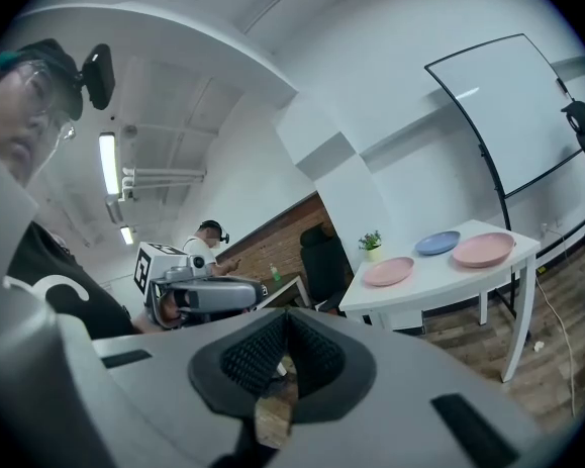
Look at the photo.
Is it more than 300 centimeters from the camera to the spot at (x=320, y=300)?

No.

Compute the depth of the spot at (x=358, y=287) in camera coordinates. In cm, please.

68.5 centimeters.

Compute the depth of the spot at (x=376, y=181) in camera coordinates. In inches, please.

43.3 inches.

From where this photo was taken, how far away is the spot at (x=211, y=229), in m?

1.192 meters.

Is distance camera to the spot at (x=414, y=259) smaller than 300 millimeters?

No.

